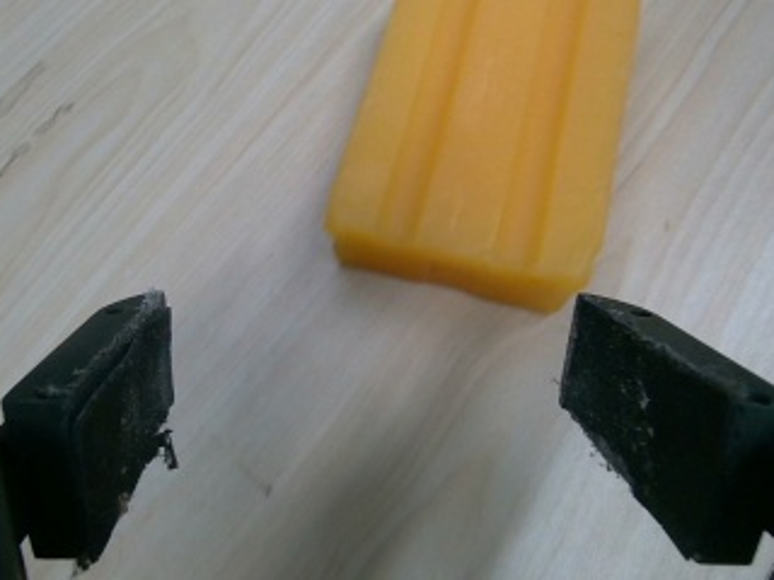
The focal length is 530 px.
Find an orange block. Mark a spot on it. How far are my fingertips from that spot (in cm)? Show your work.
Where the fingertips would meet: at (369, 320), depth ≈ 11.2 cm
Orange block: at (470, 204), depth ≈ 13.6 cm
Forward = object depth − fingertip depth = 13.6 − 11.2 = 2.4 cm
Right of the fingertips ≈ 2.9 cm
Down from the fingertips ≈ -2.9 cm
Straight-line distance = √(forward² + right² + down²) = √(2.4² + 2.9² + (-2.9)²) = 4.8 cm
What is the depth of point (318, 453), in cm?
14.9
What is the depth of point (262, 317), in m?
0.165
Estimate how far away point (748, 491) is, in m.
0.065
